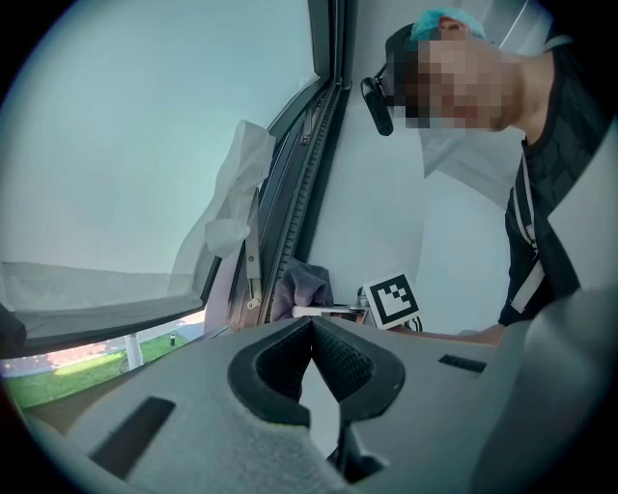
How far back from the lens is the point at (326, 193)?
Approximately 338 mm
How far back from the lens is the point at (278, 216)?
Approximately 292 mm
How far back from the lens is the point at (323, 179)?
Approximately 329 mm
How far back from the lens is the point at (386, 289)?
Approximately 169 mm
How far back from the lens is the point at (368, 225)?
Approximately 316 mm
How far back from the lens is the point at (243, 157)?
Approximately 245 mm
Estimate the camera's range to the point at (351, 338).
Approximately 71 mm
